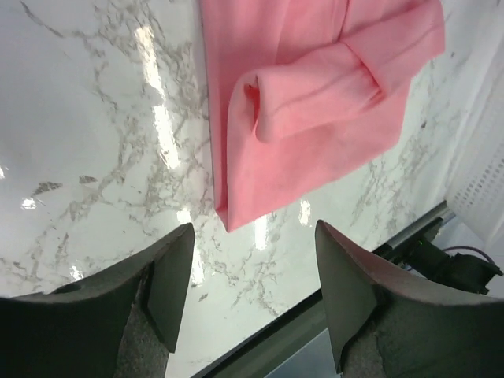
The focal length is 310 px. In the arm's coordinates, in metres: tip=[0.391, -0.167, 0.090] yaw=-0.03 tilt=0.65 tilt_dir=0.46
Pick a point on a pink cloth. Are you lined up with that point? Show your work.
Pink cloth: at (309, 75)
Going straight down, the gripper lands at: (184, 159)
Gap right in the picture ≈ 0.068 m
Gap up in the picture ≈ 0.054 m
Picture right, in the arm's axes = (cos(yaw), sin(yaw)) = (cos(-0.03), sin(-0.03)) = (1.000, -0.030)
Picture up, in the arm's axes = (-sin(yaw), cos(yaw)) = (0.030, 1.000)
Move = gap right * picture right + gap up * picture up = 0.068 * (1.000, -0.030) + 0.054 * (0.030, 1.000) = (0.070, 0.052) m
New position = tip + move = (0.391, -0.167) + (0.070, 0.052) = (0.461, -0.115) m
Length of the move = sqrt(0.070^2 + 0.052^2) = 0.087 m
Lined up (within 0.02 m)? 0.087 >= 0.02, so no
